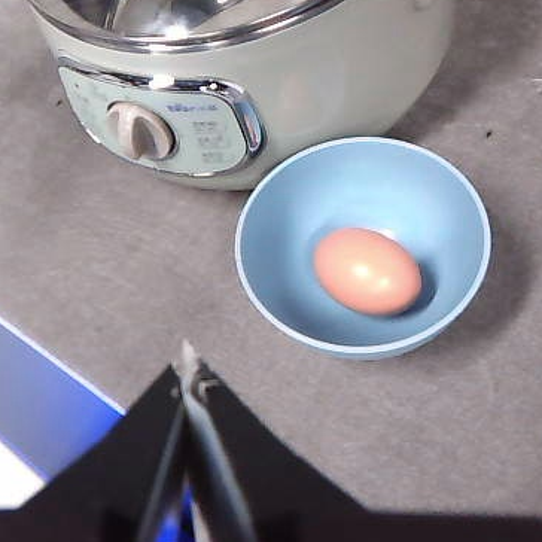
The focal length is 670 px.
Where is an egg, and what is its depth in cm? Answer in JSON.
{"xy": [364, 267], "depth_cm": 33.9}
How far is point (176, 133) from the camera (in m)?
0.35
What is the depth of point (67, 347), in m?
0.40
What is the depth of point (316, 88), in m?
0.33
